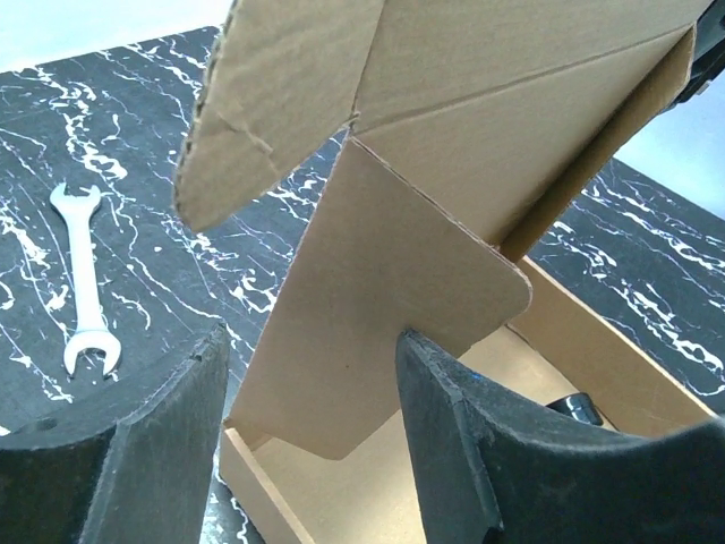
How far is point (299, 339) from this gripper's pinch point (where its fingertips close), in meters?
0.021

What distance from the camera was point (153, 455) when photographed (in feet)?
0.261

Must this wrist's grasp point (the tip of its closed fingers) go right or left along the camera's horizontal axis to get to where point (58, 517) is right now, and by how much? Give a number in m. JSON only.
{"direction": "left", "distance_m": 0.020}

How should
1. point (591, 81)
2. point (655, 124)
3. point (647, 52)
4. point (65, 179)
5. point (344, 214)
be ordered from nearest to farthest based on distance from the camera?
point (344, 214) < point (591, 81) < point (647, 52) < point (65, 179) < point (655, 124)

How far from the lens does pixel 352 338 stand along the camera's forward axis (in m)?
0.159

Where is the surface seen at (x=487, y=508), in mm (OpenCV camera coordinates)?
(18, 34, 71)

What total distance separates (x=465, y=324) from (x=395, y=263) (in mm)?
25

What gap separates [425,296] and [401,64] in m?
0.059

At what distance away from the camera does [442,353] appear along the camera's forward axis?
0.387ft

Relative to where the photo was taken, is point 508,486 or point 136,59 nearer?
point 508,486

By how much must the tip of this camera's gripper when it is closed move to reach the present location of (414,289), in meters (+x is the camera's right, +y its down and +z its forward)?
(0.030, -0.014, -0.013)

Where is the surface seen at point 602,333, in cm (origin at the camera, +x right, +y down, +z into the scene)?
(17.2, 4.5, 36.7)

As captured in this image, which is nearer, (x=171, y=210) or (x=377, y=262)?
(x=377, y=262)

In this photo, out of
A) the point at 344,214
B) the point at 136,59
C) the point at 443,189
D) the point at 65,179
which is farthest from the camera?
the point at 136,59

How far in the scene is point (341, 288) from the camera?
14.6 centimetres

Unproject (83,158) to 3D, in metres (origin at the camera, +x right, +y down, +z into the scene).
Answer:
(-0.248, -0.101, 0.413)

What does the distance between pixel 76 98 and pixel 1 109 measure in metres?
0.068

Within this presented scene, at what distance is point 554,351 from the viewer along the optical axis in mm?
396

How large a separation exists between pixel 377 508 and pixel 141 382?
23.3 cm

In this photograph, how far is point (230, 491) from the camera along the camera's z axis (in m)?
0.260

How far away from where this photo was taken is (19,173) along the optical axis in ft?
1.249

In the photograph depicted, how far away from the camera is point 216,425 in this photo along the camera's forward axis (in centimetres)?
12.9

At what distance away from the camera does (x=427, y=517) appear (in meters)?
0.108

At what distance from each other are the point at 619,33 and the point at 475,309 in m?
0.133

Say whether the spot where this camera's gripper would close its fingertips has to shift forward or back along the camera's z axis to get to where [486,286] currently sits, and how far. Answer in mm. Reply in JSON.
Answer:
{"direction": "back", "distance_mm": 23}

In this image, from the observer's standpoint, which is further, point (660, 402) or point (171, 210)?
point (171, 210)

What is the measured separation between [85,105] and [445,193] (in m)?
0.428
